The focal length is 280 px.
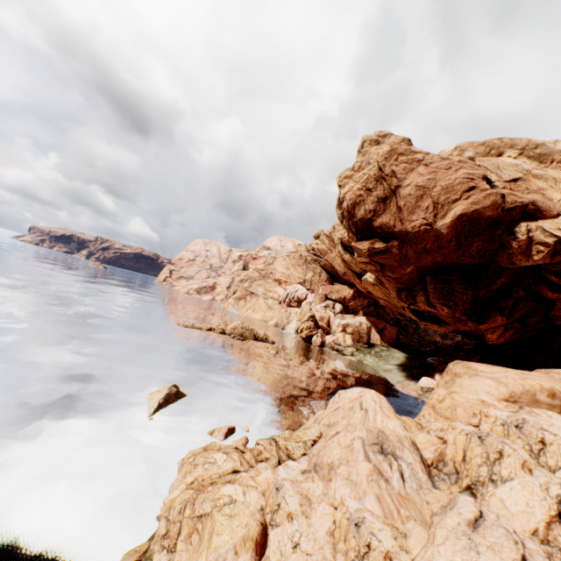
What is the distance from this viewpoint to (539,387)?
9.34 metres

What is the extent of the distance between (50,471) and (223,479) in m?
6.82

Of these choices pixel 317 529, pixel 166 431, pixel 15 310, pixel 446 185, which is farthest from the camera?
pixel 446 185

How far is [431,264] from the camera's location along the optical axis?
127 ft

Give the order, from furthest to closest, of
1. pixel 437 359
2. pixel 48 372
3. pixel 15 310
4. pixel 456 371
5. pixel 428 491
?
1. pixel 437 359
2. pixel 15 310
3. pixel 48 372
4. pixel 456 371
5. pixel 428 491

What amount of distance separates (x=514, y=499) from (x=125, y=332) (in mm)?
34036

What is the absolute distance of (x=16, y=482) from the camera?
31.5 feet

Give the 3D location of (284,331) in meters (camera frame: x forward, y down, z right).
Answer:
(73.19, 13.38, 1.03)

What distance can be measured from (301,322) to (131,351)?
43458 millimetres

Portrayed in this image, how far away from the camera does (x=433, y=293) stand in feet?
131

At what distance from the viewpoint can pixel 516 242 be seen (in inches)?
1226

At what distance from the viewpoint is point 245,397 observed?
22.5 meters

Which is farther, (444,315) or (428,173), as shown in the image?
(444,315)

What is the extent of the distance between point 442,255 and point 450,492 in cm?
3417

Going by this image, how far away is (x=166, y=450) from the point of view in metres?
13.4

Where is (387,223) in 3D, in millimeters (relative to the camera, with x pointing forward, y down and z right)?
(36875, -7433, 14001)

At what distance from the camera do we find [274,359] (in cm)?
3844

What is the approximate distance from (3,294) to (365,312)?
7244cm

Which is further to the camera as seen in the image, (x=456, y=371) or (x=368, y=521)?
(x=456, y=371)

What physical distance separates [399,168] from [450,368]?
31.8 m

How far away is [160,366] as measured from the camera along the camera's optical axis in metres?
24.2

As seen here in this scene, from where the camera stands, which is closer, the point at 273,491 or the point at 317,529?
the point at 317,529

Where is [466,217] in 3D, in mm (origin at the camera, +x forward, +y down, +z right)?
(31234, -6979, 20742)
